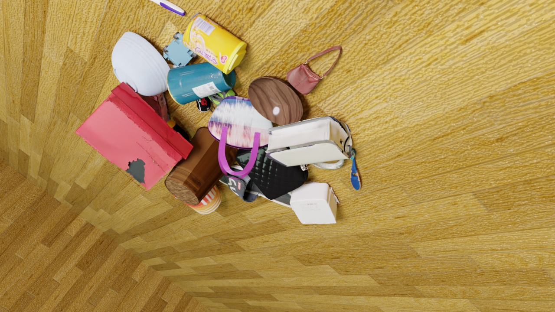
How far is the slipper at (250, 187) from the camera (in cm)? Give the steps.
Edges: (224, 175), (289, 207)
True span across the line of sight ≈ 19.9 cm
Span in pixels = √((289 - 224)² + (207 - 175)²) = 72 px
Focal length ≈ 400 px
Distance from the camera = focal length × true span / span in pixels = 400 × 19.9 / 72 = 110.6 cm
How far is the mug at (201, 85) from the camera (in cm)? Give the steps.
Edges: (167, 88), (235, 74)
True span across the line of sight ≈ 13.9 cm
Span in pixels = √((235 - 167)² + (88 - 74)²) = 69 px
Distance from the camera = focal length × true span / span in pixels = 400 × 13.9 / 69 = 80.6 cm
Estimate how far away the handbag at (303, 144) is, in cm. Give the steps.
Edges: (265, 151), (352, 141)
True span across the line of sight ≈ 17.7 cm
Span in pixels = √((352 - 265)² + (151 - 141)²) = 88 px
Distance from the camera = focal length × true span / span in pixels = 400 × 17.7 / 88 = 80.5 cm
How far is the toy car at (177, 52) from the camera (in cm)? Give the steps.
Edges: (175, 33), (196, 56)
True span across the line of sight ≈ 6.3 cm
Span in pixels = √((196 - 175)² + (56 - 33)²) = 31 px
Distance from the camera = focal length × true span / span in pixels = 400 × 6.3 / 31 = 81.3 cm
